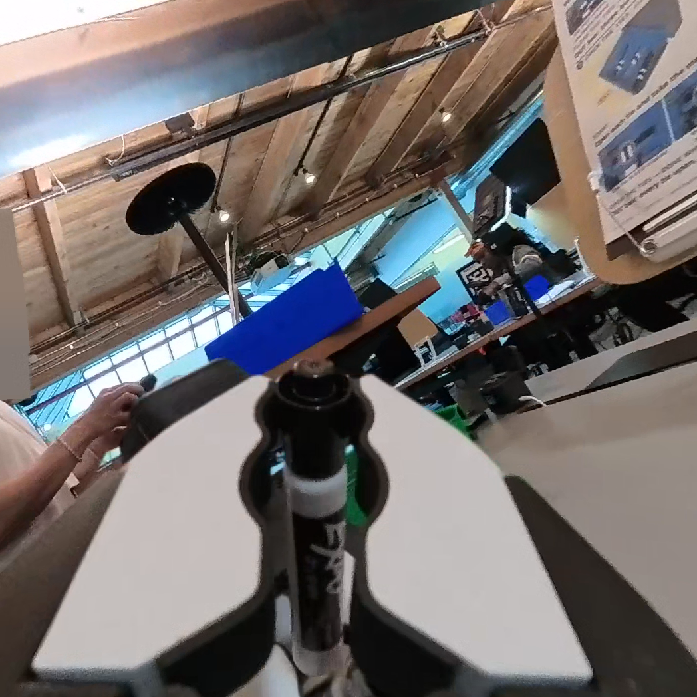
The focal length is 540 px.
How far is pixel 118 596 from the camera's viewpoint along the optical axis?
6.7 cm

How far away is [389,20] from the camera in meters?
3.390

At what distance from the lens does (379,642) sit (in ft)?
0.224

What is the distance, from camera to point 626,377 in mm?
675

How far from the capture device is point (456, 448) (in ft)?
0.337

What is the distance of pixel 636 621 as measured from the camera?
69 mm
